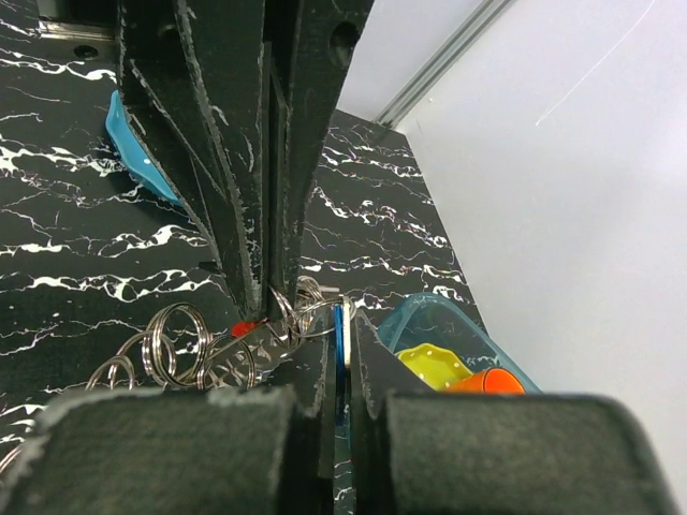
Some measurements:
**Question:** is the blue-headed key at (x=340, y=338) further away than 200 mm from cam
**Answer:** nope

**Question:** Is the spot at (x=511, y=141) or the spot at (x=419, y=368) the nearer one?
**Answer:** the spot at (x=419, y=368)

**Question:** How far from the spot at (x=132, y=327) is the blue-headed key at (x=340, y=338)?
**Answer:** 330 mm

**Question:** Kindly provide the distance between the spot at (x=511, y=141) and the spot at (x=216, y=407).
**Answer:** 765 mm

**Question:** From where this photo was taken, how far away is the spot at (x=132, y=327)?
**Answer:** 376 mm

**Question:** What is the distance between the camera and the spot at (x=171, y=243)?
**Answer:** 441 mm

